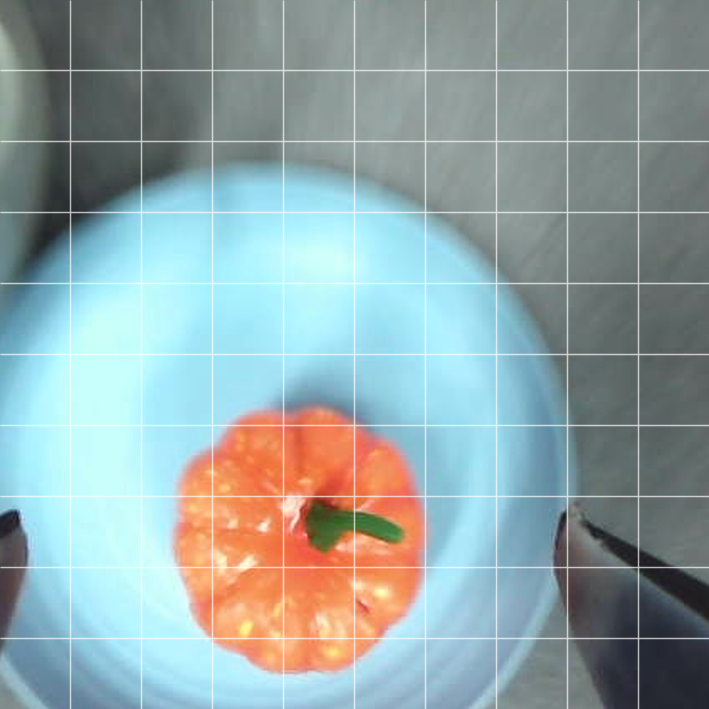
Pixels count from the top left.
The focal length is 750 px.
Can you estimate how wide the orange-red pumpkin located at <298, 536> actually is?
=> To grasp the orange-red pumpkin located at <298, 536>, the gripper must open about 7.0 centimeters.
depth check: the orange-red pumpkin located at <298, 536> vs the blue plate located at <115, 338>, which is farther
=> Between the orange-red pumpkin located at <298, 536> and the blue plate located at <115, 338>, the one lying at greater depth is the blue plate.
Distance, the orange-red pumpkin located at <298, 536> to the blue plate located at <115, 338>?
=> A straight line from the orange-red pumpkin located at <298, 536> to the blue plate located at <115, 338> would be 11.0 centimeters long.
